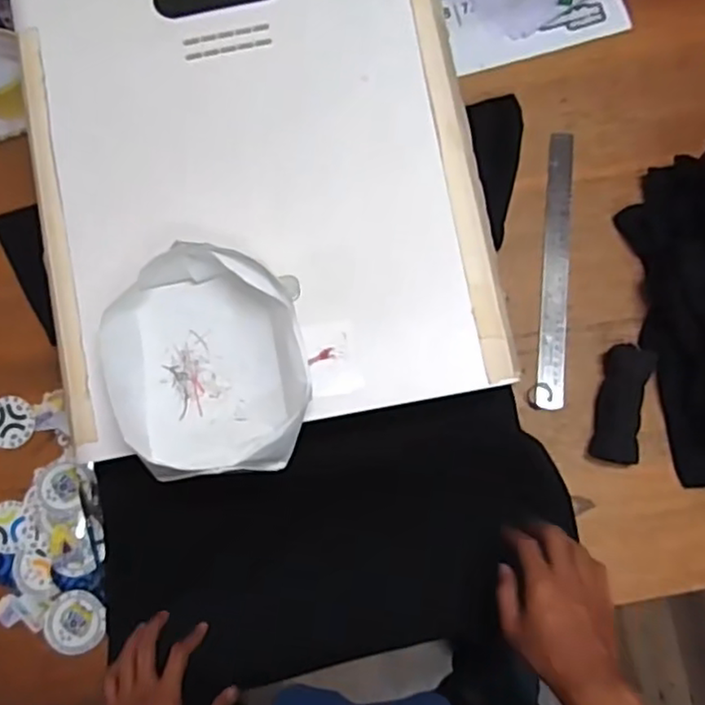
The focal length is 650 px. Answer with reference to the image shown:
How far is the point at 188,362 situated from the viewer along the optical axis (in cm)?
57.2

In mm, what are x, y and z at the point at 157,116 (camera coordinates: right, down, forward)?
(-184, -216, 628)

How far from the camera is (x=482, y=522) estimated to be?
0.719 m

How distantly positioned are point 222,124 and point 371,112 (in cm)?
13.9

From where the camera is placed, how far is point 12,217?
2.501 ft

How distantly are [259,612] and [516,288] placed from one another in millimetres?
470

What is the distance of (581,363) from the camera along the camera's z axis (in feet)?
2.448

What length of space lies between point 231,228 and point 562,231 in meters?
0.394

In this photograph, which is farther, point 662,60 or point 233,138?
point 662,60

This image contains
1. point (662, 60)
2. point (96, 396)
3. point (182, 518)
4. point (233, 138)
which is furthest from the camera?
point (662, 60)

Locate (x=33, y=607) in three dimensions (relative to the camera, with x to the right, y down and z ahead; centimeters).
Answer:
(-34.8, 27.8, 66.3)

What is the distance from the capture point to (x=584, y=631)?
538 millimetres

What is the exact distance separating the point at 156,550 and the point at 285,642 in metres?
0.177

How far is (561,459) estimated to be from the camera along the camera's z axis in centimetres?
71.4

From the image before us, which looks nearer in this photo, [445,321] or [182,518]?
[445,321]

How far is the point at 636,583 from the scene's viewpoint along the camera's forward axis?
67.8 centimetres

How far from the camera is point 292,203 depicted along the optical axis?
611mm

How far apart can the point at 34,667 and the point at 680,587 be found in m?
0.697

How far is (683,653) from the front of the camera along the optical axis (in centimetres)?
138.8

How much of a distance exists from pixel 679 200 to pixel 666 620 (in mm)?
1044

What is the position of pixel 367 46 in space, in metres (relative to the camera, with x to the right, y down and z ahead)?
(0.012, -0.281, 0.649)

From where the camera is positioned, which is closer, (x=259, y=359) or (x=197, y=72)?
(x=259, y=359)

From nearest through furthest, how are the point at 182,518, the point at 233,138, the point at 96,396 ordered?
the point at 96,396 → the point at 233,138 → the point at 182,518
